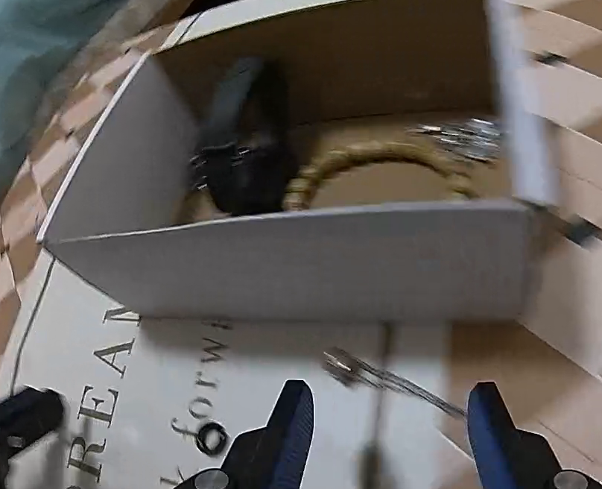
[request] What's the distance to pixel <574, 358> from the camera position? Answer in cm. Round it.
[reply] The depth is 14cm.
[request] how far away is pixel <354, 294> from the camera in this shot
Answer in cm. Round it.
[reply] 15cm or so.
[request] I need to know which is nearer the camera, pixel <49, 18> or pixel <531, 484>.
[reply] It's pixel <531, 484>.
[request] Can you tell me whether pixel <311, 378> or pixel <368, 279> is closer to the camera?
[reply] It looks like pixel <368, 279> is nearer.
[request] distance camera pixel <273, 341>
Answer in cm. Round it.
[reply] Depth: 18cm.
[request] What is the direct line distance between pixel <311, 378> and pixel <531, 484>? Answer in cm. Round it.
[reply] The distance is about 11cm.
[request] Can you measure pixel <273, 341> to pixel <354, 294>? Answer in cm. Round it.
[reply] Just about 5cm.
